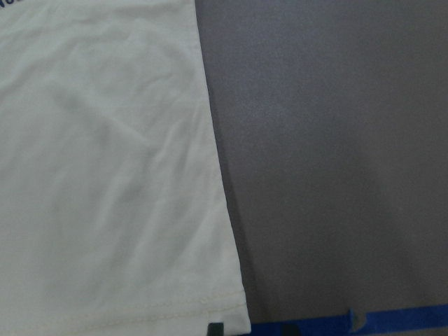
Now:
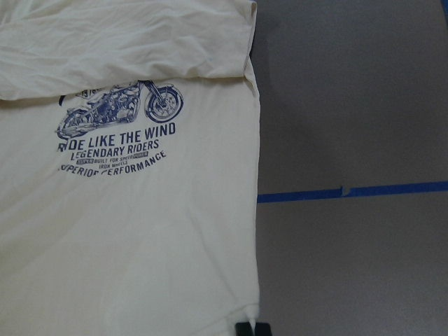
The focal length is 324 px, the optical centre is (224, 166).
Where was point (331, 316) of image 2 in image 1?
out of view
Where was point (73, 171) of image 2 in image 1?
out of view
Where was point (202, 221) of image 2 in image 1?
out of view
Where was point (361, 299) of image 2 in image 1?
out of view
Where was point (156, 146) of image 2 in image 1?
out of view
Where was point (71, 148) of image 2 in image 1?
out of view
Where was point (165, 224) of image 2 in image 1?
out of view
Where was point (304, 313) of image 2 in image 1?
out of view
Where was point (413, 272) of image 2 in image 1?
out of view
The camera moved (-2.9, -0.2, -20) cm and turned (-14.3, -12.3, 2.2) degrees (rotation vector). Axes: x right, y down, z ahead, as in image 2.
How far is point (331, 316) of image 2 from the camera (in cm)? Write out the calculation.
Same point in image 1: out of view, so can't triangulate
Estimated depth ≈ 34.7 cm
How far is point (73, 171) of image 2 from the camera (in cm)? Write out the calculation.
Same point in image 1: out of view, so can't triangulate
Estimated depth ≈ 38.1 cm
